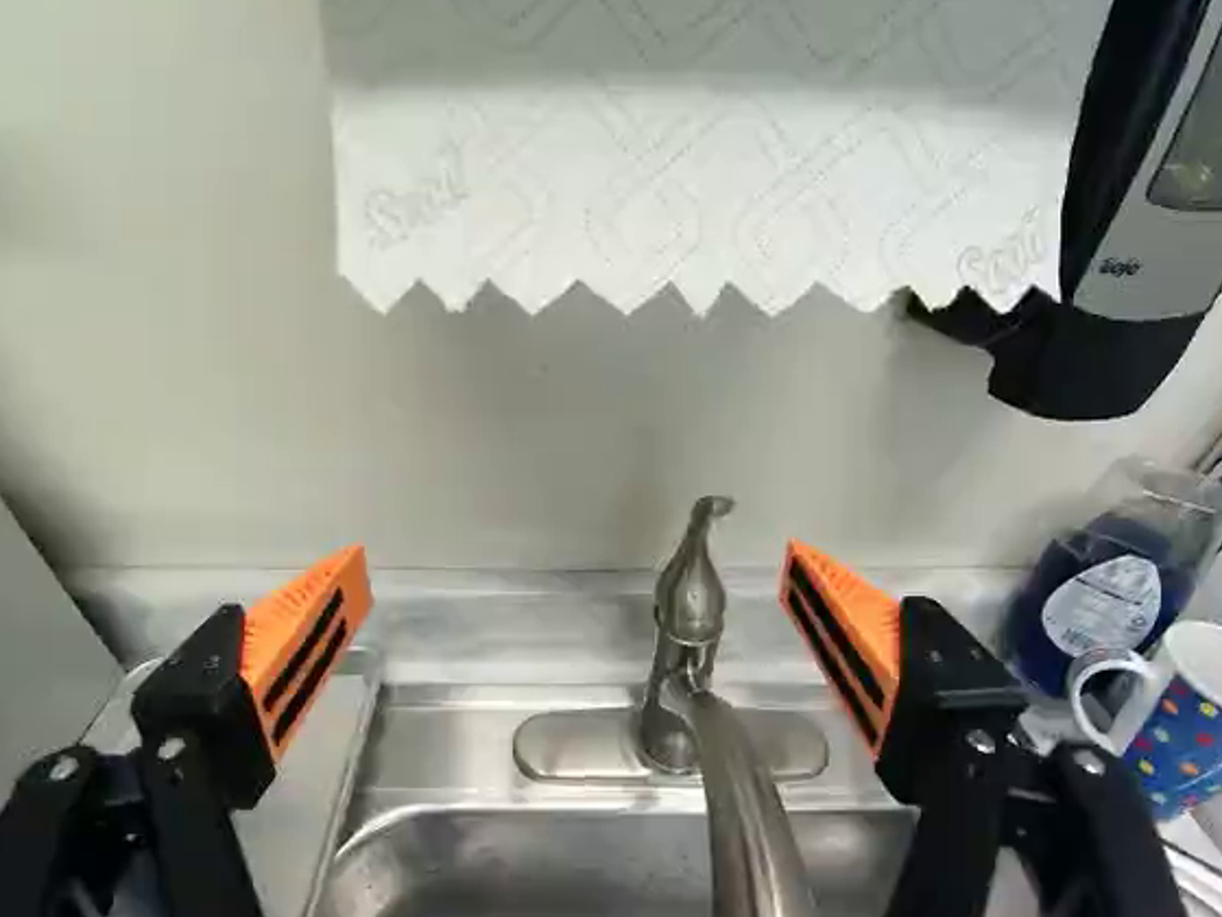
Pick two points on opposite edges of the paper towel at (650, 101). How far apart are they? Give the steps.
Actual span ≈ 19.0 cm
Endpoints: (332, 101), (1076, 101)
Span in the image = 1076 - 332 = 744 px
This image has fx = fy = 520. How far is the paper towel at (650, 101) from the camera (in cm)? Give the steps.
Depth = focal length · actual span / span in the image = 520 · 19.0 / 744 = 13.3 cm
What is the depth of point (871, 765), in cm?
43.1
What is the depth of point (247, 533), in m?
0.465
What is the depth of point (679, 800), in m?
0.410
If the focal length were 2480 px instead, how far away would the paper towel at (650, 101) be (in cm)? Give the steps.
Depth = focal length · actual span / span in the image = 2480 · 19.0 / 744 = 63.3 cm
